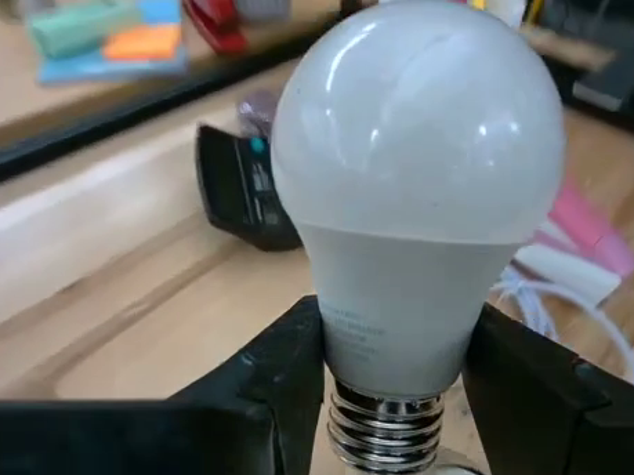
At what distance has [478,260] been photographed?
7.2 centimetres

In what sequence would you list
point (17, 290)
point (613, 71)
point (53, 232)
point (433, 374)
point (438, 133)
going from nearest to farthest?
point (438, 133) < point (433, 374) < point (17, 290) < point (53, 232) < point (613, 71)

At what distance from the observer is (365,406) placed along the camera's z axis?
0.090 metres

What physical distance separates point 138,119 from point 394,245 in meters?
0.417

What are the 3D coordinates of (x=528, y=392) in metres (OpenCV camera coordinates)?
(0.033, 0.024, 0.067)

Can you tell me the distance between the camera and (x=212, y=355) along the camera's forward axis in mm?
266

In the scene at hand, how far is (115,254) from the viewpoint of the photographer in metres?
0.320

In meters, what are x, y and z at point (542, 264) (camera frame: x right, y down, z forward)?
(0.148, 0.018, 0.286)

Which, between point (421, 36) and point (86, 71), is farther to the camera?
point (86, 71)

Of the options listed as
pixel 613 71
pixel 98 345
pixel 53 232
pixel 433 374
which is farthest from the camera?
pixel 613 71

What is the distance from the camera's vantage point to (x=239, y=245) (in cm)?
32.6

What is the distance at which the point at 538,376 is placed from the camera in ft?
0.213

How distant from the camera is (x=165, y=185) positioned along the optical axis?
1.217ft

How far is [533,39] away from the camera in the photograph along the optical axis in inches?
22.54

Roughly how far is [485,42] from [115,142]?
0.406 meters

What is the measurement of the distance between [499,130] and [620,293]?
299 millimetres

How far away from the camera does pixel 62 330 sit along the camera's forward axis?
277 mm

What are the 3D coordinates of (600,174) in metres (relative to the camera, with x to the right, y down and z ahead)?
(0.252, -0.056, 0.385)

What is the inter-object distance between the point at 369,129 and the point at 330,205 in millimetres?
13

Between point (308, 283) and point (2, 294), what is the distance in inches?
7.77

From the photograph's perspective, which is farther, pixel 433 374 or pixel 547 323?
pixel 547 323

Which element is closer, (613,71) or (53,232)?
(53,232)

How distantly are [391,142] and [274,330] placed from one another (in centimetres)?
4.2
